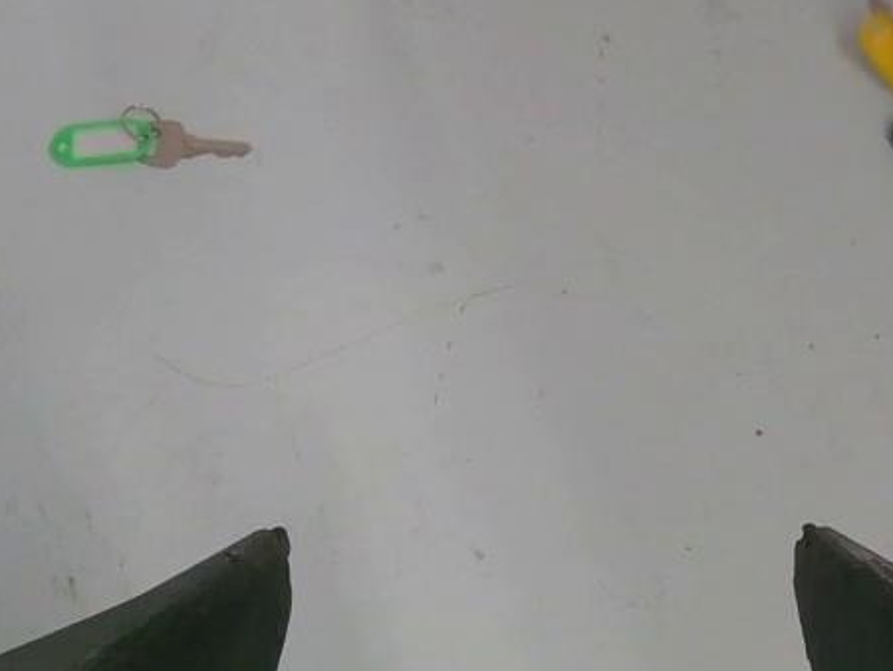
Gripper needs to go left or right to reach the key near (x=179, y=147)?
left

Ignoring left-right and up-down, how far ahead of the fingers along the gripper's pointing direction is the key near (x=179, y=147)? Roughly is fine. Write numbers in words.
twenty-nine centimetres

